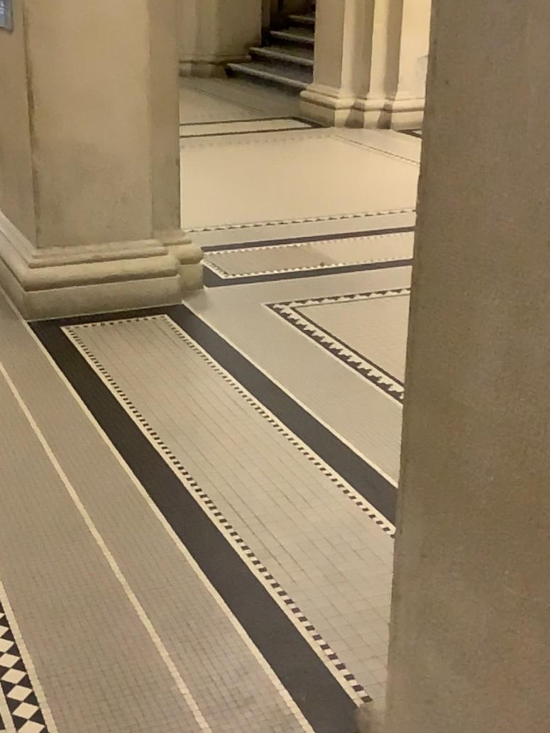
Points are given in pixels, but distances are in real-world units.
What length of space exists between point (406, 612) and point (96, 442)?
2.07m

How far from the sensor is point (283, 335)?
14.9ft

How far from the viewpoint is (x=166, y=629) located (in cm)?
269

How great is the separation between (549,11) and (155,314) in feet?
11.9

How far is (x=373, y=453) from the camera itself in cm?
361

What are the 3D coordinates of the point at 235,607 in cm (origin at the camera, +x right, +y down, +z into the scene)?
(-10, 59, 278)

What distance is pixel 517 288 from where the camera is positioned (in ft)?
4.45

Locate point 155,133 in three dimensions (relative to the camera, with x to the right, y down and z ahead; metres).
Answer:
(-0.52, -1.02, 4.94)

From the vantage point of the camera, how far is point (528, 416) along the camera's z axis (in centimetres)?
137

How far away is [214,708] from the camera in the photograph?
95.1 inches

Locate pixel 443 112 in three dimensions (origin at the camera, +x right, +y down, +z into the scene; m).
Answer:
(0.21, -0.32, 1.45)

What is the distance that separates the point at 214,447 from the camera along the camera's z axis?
3.64 m

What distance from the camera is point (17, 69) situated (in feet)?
15.2

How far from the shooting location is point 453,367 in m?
1.52
